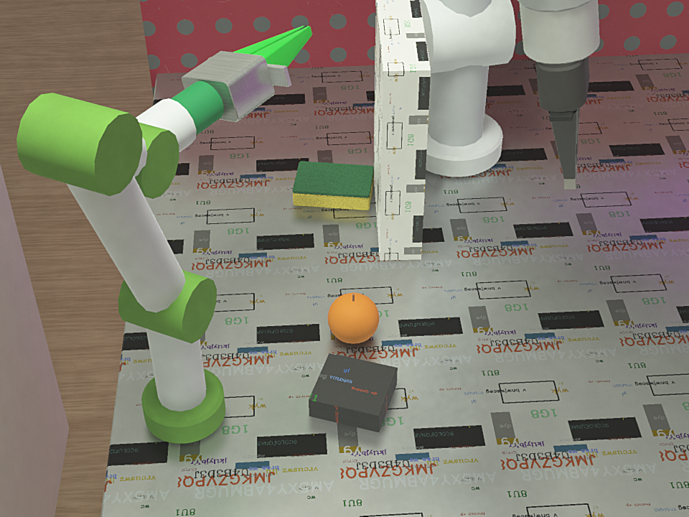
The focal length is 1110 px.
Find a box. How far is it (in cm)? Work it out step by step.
Location: (353, 392)
Endpoints: (316, 383), (390, 400)
Size in pixels = sqrt((390 - 316)^2 + (400 - 383)^2) = 76 px
Actual size: about 8.4 cm
Depth = focal length * actual size / size in pixels = 1110 * 8.4 / 76 = 122.7 cm
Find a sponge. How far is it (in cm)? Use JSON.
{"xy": [333, 185], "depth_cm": 149.9}
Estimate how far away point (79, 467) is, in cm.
226.4
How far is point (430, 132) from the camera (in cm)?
156.6
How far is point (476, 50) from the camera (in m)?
1.442
